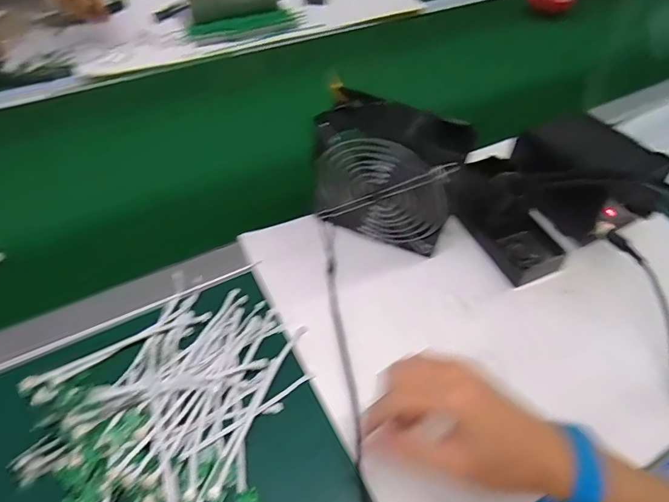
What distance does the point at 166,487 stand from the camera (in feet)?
1.12

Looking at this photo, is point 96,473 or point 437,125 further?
point 437,125

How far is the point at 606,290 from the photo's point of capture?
464 mm

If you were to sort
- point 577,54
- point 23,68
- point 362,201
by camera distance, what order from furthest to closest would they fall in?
1. point 577,54
2. point 23,68
3. point 362,201

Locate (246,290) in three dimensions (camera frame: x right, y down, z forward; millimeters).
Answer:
(-90, 40, 468)

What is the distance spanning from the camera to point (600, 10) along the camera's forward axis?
127.7cm

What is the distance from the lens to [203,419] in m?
0.38

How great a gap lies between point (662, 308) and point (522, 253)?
0.14 m

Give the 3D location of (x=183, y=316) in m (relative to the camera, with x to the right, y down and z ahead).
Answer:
(-0.147, 0.064, 0.447)

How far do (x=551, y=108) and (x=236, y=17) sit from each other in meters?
1.25

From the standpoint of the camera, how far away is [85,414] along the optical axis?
377 mm

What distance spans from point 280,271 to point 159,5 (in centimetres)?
66.4

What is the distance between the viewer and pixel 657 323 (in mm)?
432

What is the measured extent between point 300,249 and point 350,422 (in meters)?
0.19

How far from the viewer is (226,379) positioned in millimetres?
398

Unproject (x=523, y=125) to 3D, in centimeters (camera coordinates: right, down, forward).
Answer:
(75.1, -49.8, 175.7)

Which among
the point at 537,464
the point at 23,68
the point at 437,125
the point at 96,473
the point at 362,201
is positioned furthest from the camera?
the point at 23,68

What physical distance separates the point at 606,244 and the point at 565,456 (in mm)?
276

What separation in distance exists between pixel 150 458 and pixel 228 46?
0.65 m

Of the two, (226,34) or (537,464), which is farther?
(226,34)

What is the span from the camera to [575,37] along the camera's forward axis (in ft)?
4.54

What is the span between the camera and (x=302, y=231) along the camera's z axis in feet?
1.68

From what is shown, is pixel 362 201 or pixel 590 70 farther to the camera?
pixel 590 70
